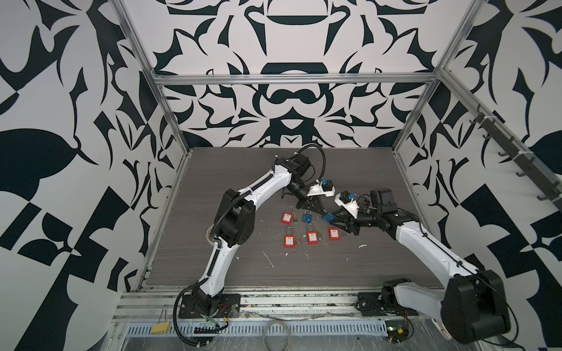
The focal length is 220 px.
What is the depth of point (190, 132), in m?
1.21
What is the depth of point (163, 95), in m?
1.01
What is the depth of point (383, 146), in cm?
127.2
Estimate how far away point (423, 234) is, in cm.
54.7
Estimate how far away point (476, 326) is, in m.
0.41
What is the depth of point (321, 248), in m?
0.89
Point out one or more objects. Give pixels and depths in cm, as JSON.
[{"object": "white slotted cable duct", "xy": [186, 328], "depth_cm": 71.4}, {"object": "small circuit board", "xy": [397, 331], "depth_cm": 71.3}, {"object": "yellow connector block", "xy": [163, 326], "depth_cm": 71.7}, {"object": "coiled grey cable", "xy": [264, 330], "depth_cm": 69.8}]
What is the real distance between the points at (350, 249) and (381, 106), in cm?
70.0
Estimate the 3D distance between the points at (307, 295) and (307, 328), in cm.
9.7
